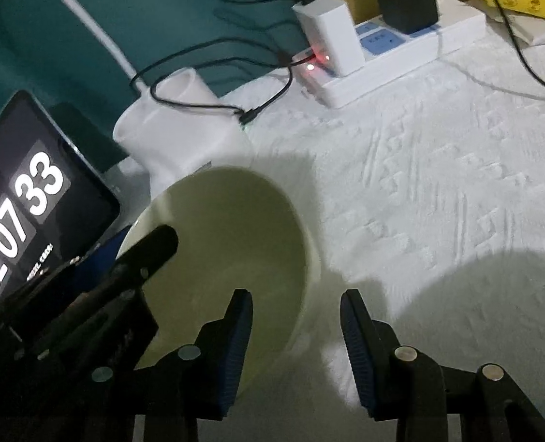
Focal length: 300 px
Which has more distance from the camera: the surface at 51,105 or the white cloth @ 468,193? My answer is the surface at 51,105.
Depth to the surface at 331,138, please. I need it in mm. That's 214 millimetres.
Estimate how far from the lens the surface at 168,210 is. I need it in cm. That's 16.5 centimetres.
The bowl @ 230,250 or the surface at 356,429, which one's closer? I'd say the surface at 356,429.
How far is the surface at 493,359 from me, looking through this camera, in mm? That's 108 millimetres.
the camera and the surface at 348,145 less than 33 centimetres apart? Yep
